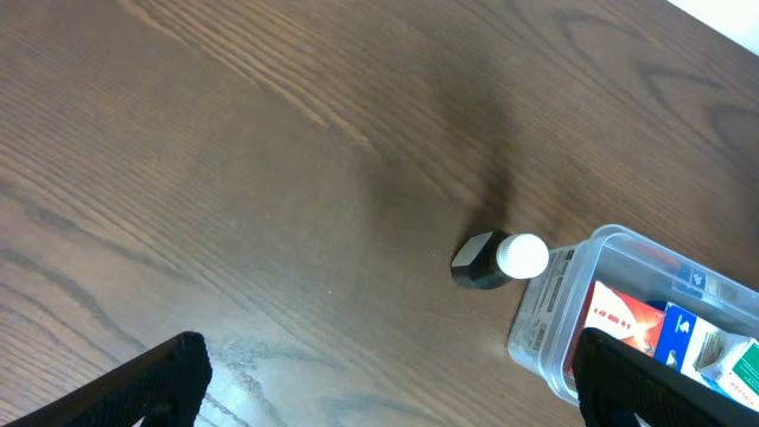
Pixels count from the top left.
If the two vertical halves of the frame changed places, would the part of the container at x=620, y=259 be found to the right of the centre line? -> no
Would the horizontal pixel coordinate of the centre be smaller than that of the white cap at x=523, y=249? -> yes
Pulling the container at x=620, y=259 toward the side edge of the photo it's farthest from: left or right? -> left
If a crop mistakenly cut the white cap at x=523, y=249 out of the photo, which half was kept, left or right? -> left
